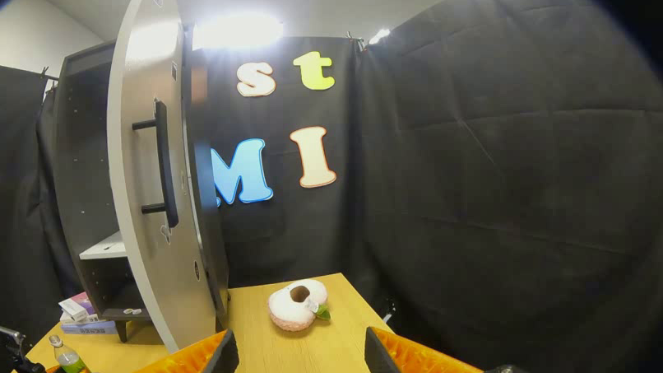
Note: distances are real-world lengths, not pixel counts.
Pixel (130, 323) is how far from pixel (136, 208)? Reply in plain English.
The vector from pixel (136, 208) to pixel (130, 323) has a length of 74.2 cm.

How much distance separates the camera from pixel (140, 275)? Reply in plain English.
The estimated depth of pixel (140, 275) from the camera is 17.5 cm.

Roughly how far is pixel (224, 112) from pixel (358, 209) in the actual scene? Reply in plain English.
From pixel (224, 112) to pixel (358, 209) it is 72.5 cm.

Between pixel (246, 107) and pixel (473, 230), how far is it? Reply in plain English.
The real-world distance between pixel (473, 230) and pixel (246, 107) is approximately 98.6 cm.

